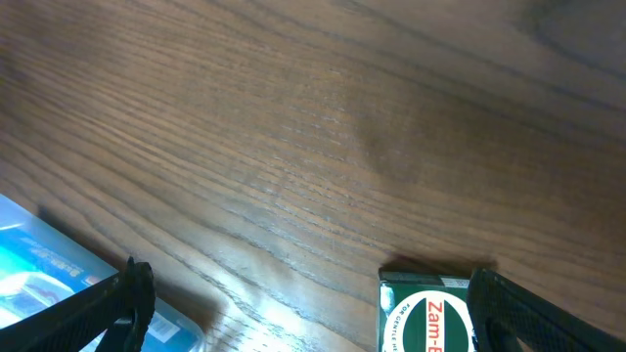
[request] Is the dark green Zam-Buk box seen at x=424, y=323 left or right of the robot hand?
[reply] right
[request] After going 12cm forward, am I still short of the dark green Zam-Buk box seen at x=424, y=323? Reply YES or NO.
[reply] NO.
